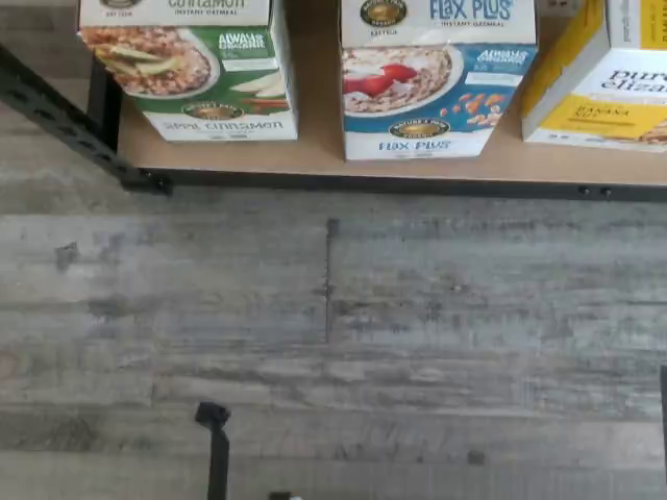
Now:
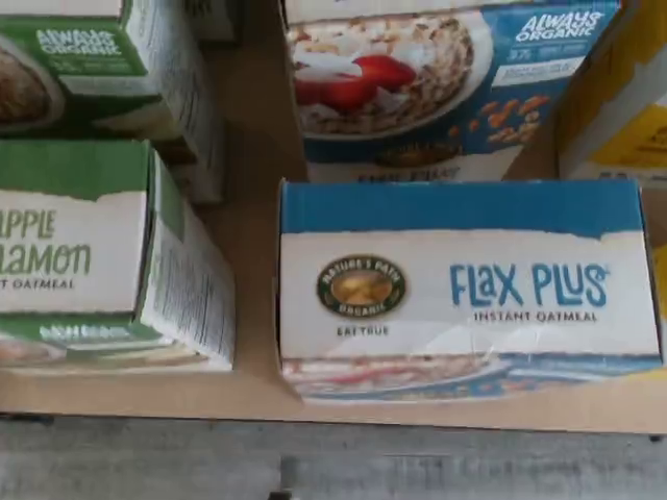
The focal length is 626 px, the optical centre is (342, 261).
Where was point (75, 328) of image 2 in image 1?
[238, 37]
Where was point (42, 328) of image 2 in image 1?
[222, 36]
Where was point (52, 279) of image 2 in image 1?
[227, 11]
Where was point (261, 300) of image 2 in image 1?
[316, 96]
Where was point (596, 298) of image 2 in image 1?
[504, 17]
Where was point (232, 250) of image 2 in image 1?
[296, 62]
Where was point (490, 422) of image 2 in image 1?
[468, 175]
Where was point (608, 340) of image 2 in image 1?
[508, 38]
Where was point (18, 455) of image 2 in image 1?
[149, 216]
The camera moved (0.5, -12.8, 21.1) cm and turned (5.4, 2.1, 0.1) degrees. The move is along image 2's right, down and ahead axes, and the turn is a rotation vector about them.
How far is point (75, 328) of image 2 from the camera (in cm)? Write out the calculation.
Match in image 1: (238, 37)
Lens distortion: small
Corrected for the turn = (238, 37) rotated by (-5.4, -2.1, -0.1) degrees = (217, 101)
Parallax in y = 101 - 328 = -227 px
Pixels from centre = 101 - 261 = -160 px
Depth = (focal length · move down - pixels from centre · move ahead) / parallax = (626 · (-12.8) - (-160) · 21.1) / (-227) = (-8012.8 - (-3376)) / (-227) = -4636.8 / (-227) = 20.4 cm
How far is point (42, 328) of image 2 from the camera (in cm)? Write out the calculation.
Match in image 1: (222, 36)
Lens distortion: small
Corrected for the turn = (222, 36) rotated by (-5.4, -2.1, -0.1) degrees = (201, 99)
Parallax in y = 99 - 328 = -229 px
Pixels from centre = 99 - 261 = -162 px
Depth = (focal length · move down - pixels from centre · move ahead) / parallax = (626 · (-12.8) - (-162) · 21.1) / (-229) = (-8012.8 - (-3418.2)) / (-229) = -4594.6 / (-229) = 20.1 cm
